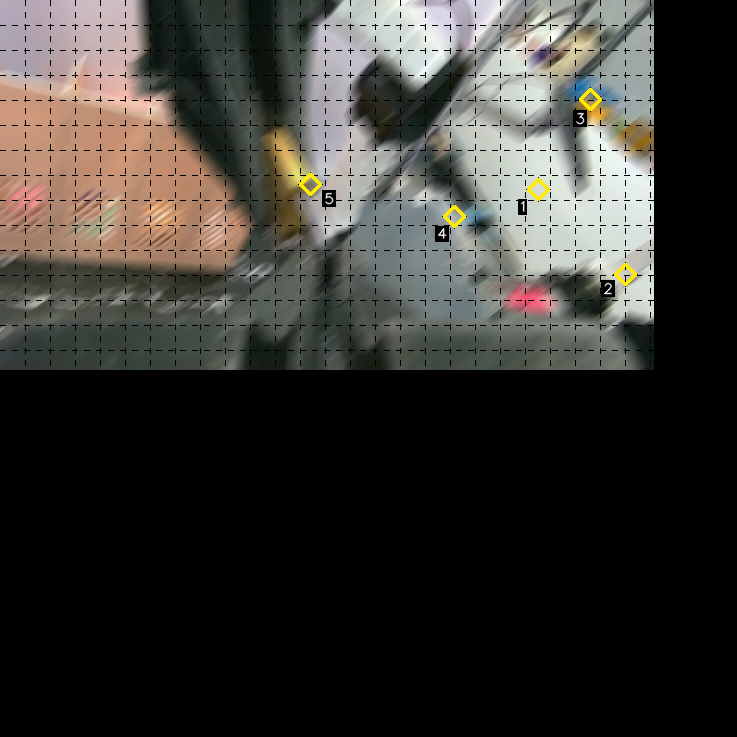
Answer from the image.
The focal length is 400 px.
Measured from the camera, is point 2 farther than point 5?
Yes.
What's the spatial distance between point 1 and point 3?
0.607 meters.
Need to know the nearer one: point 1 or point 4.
Point 4.
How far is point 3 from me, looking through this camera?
2.326 meters.
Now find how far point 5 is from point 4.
1.040 meters.
